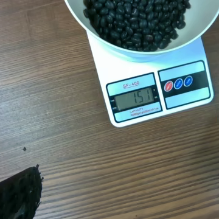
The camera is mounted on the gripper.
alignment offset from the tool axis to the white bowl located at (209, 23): right by 7.1 centimetres, up by 6.4 centimetres
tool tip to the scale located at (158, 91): 19.0 centimetres
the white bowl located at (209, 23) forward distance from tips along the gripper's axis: 14.1 centimetres
